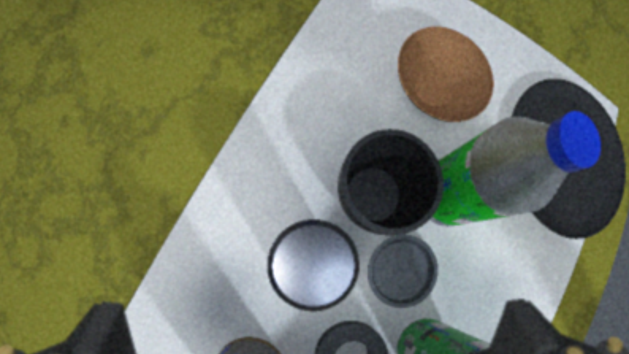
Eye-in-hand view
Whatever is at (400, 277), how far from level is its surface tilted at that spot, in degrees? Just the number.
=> 0
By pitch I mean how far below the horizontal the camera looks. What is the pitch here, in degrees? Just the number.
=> 79
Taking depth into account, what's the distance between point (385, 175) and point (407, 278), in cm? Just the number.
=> 9.6
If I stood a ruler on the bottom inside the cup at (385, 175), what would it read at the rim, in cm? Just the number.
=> 7.3
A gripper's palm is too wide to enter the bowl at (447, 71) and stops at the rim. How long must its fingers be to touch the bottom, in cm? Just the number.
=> 4.1
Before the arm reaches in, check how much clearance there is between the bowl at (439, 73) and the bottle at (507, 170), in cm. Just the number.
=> 2.6
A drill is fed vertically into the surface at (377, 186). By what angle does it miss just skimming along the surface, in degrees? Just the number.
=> 90
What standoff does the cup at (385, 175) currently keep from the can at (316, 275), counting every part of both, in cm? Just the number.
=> 1.9
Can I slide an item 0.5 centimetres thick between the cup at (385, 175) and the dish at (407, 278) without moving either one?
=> yes
